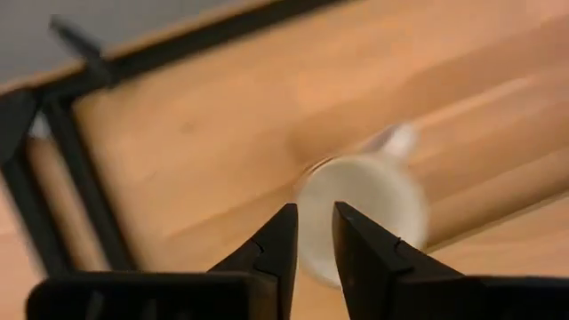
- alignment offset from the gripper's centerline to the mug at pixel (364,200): Right: 3.9 centimeters, down: 3.0 centimeters
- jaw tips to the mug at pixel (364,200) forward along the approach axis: 6.9 centimeters
